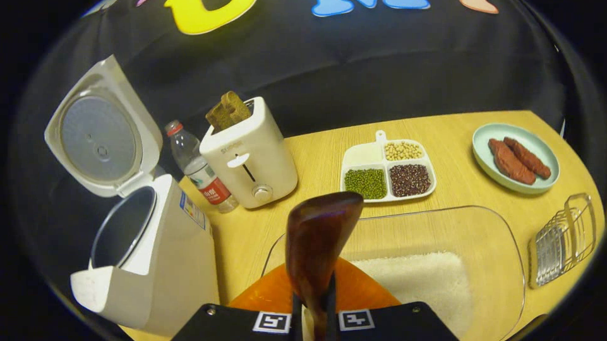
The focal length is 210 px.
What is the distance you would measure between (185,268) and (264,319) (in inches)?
7.88

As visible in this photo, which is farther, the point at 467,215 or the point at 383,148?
the point at 383,148

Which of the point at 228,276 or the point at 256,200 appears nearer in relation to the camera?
the point at 228,276

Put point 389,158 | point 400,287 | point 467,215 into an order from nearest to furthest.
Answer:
point 400,287 → point 467,215 → point 389,158

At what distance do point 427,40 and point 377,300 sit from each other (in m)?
0.646

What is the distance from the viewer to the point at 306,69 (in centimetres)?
50.1

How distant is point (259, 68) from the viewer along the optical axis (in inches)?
19.99

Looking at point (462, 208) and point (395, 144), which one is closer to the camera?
point (462, 208)

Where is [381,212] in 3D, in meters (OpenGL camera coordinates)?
(0.116, -0.071, -0.280)

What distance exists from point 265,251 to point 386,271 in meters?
0.182

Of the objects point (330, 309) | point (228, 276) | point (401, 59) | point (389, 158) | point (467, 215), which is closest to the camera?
point (330, 309)

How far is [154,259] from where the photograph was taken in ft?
0.497

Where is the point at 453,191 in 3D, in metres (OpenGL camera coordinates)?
(0.235, -0.036, -0.255)

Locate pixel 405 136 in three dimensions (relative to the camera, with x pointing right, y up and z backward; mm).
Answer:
(227, 88, -406)

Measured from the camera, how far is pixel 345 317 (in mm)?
60

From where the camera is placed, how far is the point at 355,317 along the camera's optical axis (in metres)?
0.059

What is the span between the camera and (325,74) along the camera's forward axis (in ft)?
1.656

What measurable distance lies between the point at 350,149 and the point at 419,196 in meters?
0.190

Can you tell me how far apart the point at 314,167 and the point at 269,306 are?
36.4cm

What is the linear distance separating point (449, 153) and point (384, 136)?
0.490ft

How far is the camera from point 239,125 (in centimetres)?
29.2

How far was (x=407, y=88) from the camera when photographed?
0.483 metres

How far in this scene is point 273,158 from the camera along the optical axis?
0.316 m
